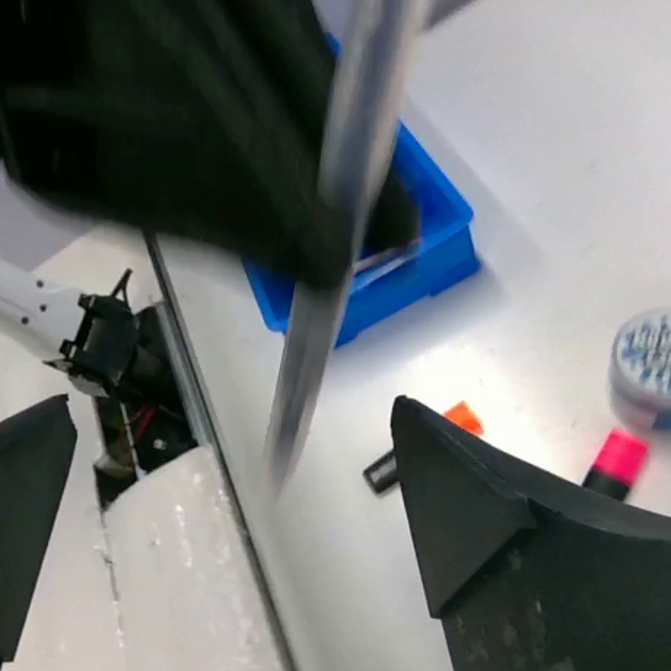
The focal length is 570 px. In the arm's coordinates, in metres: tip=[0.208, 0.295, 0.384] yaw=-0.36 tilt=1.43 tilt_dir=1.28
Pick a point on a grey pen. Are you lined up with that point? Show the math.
Grey pen: at (388, 19)
Where the gripper would land if it went straight down: (462, 586)
Gap right in the image ≈ 0.064 m, after correcting for the viewing angle (in raw pixels, the point is left of the landing spot)
Gap up in the image ≈ 0.011 m
Image right, in the arm's axes = (cos(yaw), sin(yaw)) = (cos(-0.36), sin(-0.36)) = (0.936, -0.352)
Image up, in the arm's axes = (-sin(yaw), cos(yaw)) = (0.352, 0.936)
Move = gap right · image right + gap up · image up = 0.064 · (0.936, -0.352) + 0.011 · (0.352, 0.936) = (0.064, -0.012) m
Target = tip + move = (0.208, 0.295) + (0.064, -0.012) = (0.272, 0.283) m
Length of the move = √(0.064² + (-0.012)²) = 0.065 m
Lined up (within 0.02 m)? 0.065 ≥ 0.02, so no
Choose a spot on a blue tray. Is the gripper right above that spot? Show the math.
Blue tray: at (442, 261)
Where the gripper would land if it went straight down: (462, 586)
Gap right in the image ≈ 0.036 m, after correcting for the viewing angle (in raw pixels, the point is left of the landing spot)
Gap up in the image ≈ 0.258 m
Image right, in the arm's axes = (cos(yaw), sin(yaw)) = (cos(-0.36), sin(-0.36)) = (0.936, -0.352)
Image up, in the arm's axes = (-sin(yaw), cos(yaw)) = (0.352, 0.936)
Move = gap right · image right + gap up · image up = 0.036 · (0.936, -0.352) + 0.258 · (0.352, 0.936) = (0.125, 0.229) m
Target = tip + move = (0.208, 0.295) + (0.125, 0.229) = (0.333, 0.524) m
Length of the move = √(0.125² + 0.229²) = 0.261 m
Lined up (within 0.02 m)? 0.261 ≥ 0.02, so no
